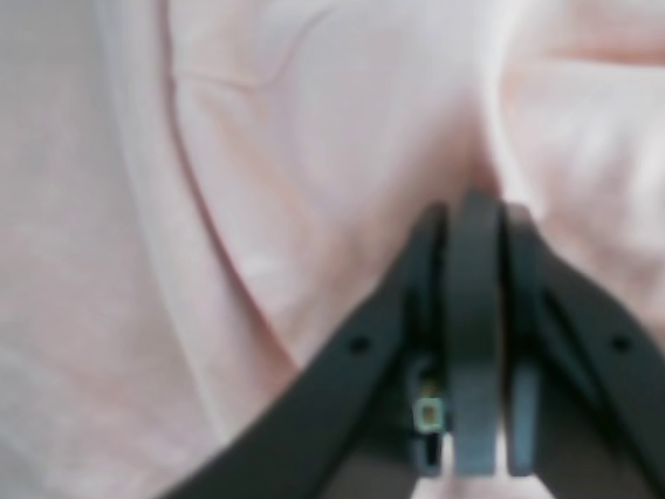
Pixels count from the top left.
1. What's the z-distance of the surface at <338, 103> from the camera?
15.2 cm
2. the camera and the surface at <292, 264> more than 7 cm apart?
yep
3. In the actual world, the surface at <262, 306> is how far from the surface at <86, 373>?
3.8 cm
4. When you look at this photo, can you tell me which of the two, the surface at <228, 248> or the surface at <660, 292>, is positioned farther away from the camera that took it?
the surface at <228, 248>
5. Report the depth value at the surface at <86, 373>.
15.3 cm
